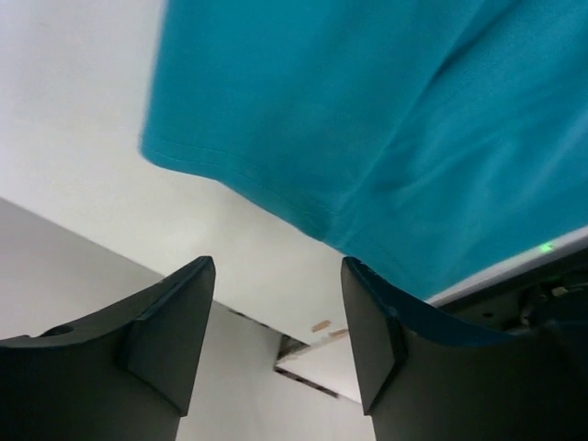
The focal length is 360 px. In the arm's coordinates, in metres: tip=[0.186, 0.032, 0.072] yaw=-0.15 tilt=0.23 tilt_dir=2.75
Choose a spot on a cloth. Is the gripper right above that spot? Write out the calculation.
Cloth: pixel (411, 130)
Spot straight below the gripper: (304, 174)
Error right in the picture ≈ 0.048 m
Error up in the picture ≈ 0.032 m
Picture right, in the arm's axes = (cos(yaw), sin(yaw)) = (cos(-0.15), sin(-0.15)) = (0.989, -0.149)
Picture up, in the arm's axes = (-sin(yaw), cos(yaw)) = (0.149, 0.989)
Move = error right × picture right + error up × picture up = 0.048 × (0.989, -0.149) + 0.032 × (0.149, 0.989) = (0.052, 0.024) m
Goal = tip + move = (0.186, 0.032) + (0.052, 0.024) = (0.238, 0.056) m
Length of the move = √(0.052² + 0.024²) = 0.057 m
Lined up (within 0.02 m)? 0.057 ≥ 0.02, so no
